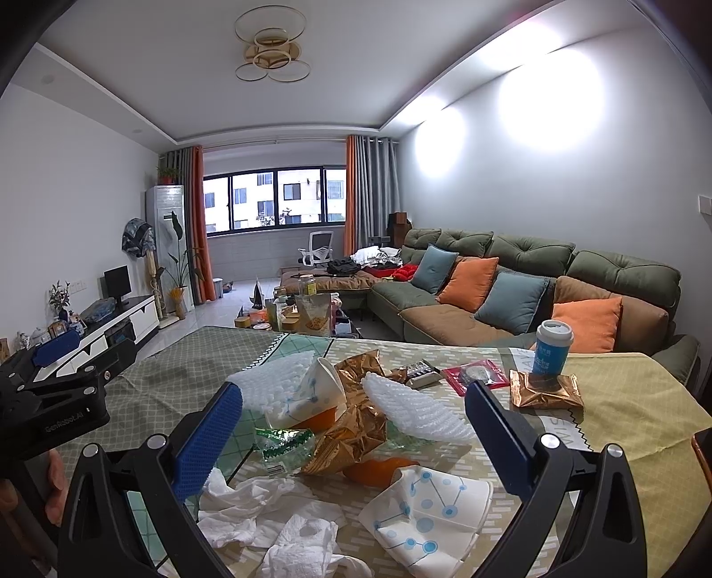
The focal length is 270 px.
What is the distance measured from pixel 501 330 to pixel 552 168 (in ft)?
3.95

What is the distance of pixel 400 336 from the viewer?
1871 millimetres

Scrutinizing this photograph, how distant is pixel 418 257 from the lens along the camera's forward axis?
8.658 ft

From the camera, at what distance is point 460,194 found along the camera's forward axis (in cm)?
242.2

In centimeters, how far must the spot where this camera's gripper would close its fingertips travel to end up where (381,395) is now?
7.2

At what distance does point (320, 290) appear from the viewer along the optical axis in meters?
2.33

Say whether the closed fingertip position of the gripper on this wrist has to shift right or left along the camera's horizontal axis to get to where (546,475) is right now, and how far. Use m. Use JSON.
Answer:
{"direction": "right", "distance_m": 0.047}

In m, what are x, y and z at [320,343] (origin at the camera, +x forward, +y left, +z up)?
(0.435, 0.051, -0.060)

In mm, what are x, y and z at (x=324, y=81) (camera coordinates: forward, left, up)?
(1910, 264, 2116)

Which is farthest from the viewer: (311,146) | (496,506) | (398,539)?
(311,146)

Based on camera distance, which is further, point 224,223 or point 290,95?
point 224,223

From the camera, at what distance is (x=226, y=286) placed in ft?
13.22

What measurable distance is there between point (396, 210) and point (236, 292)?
8.908 feet

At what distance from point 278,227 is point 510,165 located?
3.77 metres

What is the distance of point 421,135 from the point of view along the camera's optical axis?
2915 millimetres

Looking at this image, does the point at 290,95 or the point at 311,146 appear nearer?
the point at 290,95

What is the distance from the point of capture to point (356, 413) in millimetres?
217

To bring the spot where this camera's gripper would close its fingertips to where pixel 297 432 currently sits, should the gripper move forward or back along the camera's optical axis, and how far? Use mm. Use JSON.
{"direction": "forward", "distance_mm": 59}

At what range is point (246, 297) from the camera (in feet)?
11.87

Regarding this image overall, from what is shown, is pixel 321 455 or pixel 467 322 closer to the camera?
pixel 321 455

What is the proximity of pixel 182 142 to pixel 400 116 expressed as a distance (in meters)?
2.85

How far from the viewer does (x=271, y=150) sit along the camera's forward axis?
364.1 centimetres

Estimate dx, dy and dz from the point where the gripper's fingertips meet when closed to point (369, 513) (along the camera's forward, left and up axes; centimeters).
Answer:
(0.3, -0.9, -9.1)

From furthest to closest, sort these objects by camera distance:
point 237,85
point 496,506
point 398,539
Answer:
point 237,85 > point 496,506 > point 398,539

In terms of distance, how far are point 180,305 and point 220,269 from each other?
5.384ft

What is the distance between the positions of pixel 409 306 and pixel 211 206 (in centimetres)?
406.3

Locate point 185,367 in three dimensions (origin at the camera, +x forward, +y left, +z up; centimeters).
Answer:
(34.6, 24.8, -9.2)
